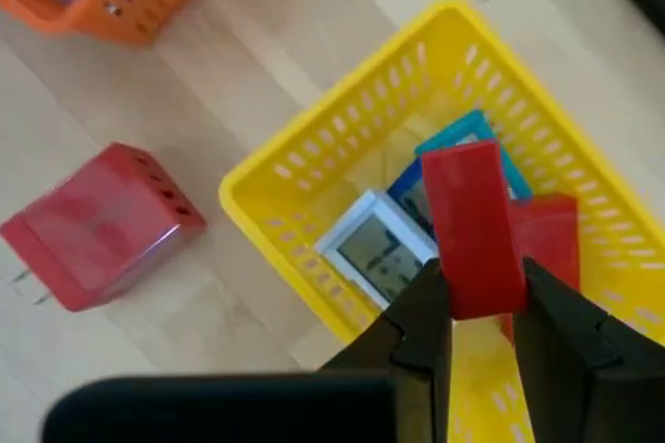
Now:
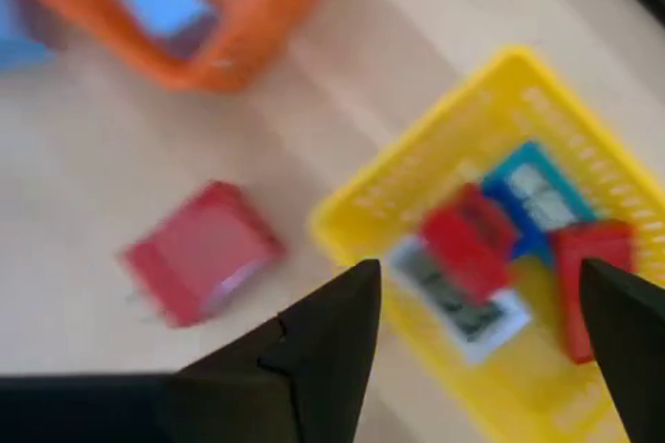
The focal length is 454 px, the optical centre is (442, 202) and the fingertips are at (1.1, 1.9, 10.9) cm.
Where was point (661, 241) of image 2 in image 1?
[605, 216]
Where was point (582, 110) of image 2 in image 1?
[521, 72]
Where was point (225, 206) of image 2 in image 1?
[128, 173]
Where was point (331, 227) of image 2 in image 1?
[244, 199]
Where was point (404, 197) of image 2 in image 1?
[333, 166]
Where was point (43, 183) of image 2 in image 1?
out of view
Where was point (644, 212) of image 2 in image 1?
[588, 185]
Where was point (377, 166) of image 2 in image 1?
[296, 127]
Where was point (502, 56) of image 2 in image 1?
[436, 8]
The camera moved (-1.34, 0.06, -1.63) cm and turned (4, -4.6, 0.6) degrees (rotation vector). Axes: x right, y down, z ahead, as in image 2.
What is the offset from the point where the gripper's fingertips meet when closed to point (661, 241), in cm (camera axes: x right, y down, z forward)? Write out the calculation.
Same point in image 1: (605, 216)
Lens distortion: small, but there's too little parallax to triangulate reliably
Depth by eye ≈ 19.9 cm
Right of the camera = (x - centre x) × depth / focal length = (661 - 442) × 19.9 / 454 = 9.6 cm
Down from the camera = (y - centre y) × depth / focal length = (241 - 202) × 19.9 / 454 = 1.7 cm
Offset = (right, down, depth) - fingertips = (9.6, 1.7, 19.9) - (1.1, 1.9, 10.9) = (8.5, -0.2, 9.0) cm
Between the fingers? no
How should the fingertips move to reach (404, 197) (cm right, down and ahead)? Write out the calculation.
Same point in image 1: (333, 166)
Lens distortion: small
With the camera's turn undone = (333, 166) rotated by (-4, 4.6, -0.6) degrees = (371, 199)
Disparity in x = 371 - 404 = -33 px
Pixels from centre = 371 - 442 = -71 px
Depth = (focal length × move right - pixels from centre × move ahead) / disparity = (454 × (-1.34) - (-71) × (-1.63)) / (-33) = (-608.36 - 115.73) / (-33) = -724.09 / (-33) = 21.9 cm
Right of the camera = (x - centre x) × depth / focal length = (404 - 442) × 21.9 / 454 = -1.8 cm
Down from the camera = (y - centre y) × depth / focal length = (197 - 202) × 21.9 / 454 = -0.2 cm
Offset = (right, down, depth) - fingertips = (-1.8, -0.2, 21.9) - (1.1, 1.9, 10.9) = (-2.9, -2.1, 11.0) cm
Between the fingers? no
